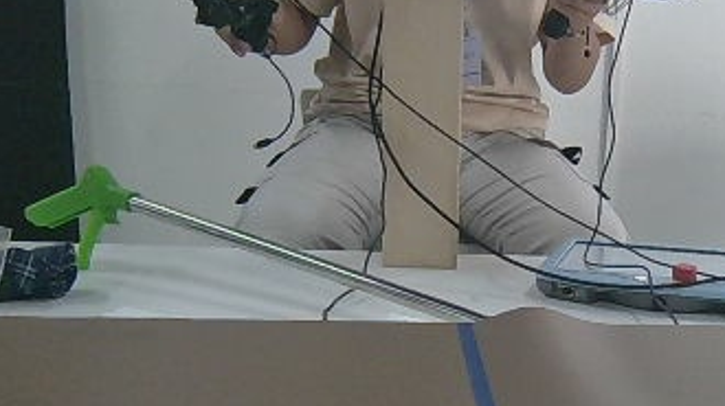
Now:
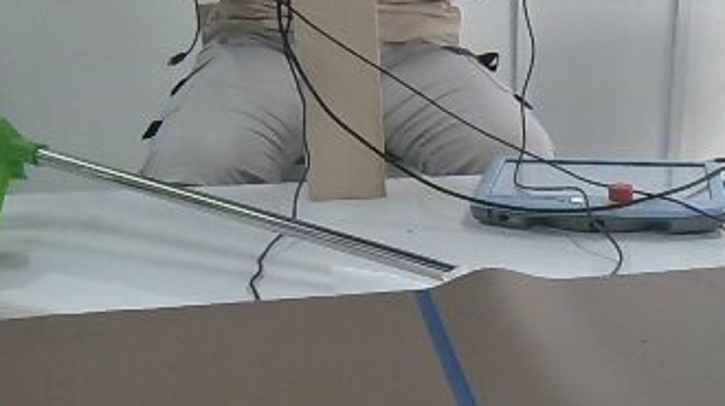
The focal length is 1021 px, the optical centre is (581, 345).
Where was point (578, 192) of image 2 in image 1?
[643, 270]
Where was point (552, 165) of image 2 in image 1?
[623, 247]
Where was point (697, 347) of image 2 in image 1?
out of view
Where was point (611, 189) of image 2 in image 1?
[676, 269]
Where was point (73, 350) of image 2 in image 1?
[119, 345]
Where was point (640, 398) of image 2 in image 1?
out of view
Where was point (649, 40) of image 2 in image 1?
out of view
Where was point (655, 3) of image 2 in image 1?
out of view
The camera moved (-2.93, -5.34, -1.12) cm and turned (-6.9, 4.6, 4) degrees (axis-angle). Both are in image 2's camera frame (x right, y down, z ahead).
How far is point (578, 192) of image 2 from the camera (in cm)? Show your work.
Match in image 1: (643, 270)
Lens distortion: small
Corrected for the turn = (643, 270) rotated by (6.9, -4.6, -4) degrees = (551, 144)
Shift in y = 144 - 192 = -48 px
Pixels from centre = 144 - 345 = -201 px
Depth = (focal length · move down - pixels from centre · move ahead) / shift = (1021 · (-5.34) - (-201) · (-1.12)) / (-48) = (-5452.14 - 225.12) / (-48) = -5677.26 / (-48) = 118.3 cm
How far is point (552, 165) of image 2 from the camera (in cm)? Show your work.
Match in image 1: (623, 247)
Lens distortion: small
Corrected for the turn = (623, 247) rotated by (6.9, -4.6, -4) degrees = (530, 121)
Shift in y = 121 - 165 = -44 px
Pixels from centre = 121 - 345 = -224 px
Depth = (focal length · move down - pixels from centre · move ahead) / shift = (1021 · (-5.34) - (-224) · (-1.12)) / (-44) = (-5452.14 - 250.88) / (-44) = -5703.02 / (-44) = 129.6 cm
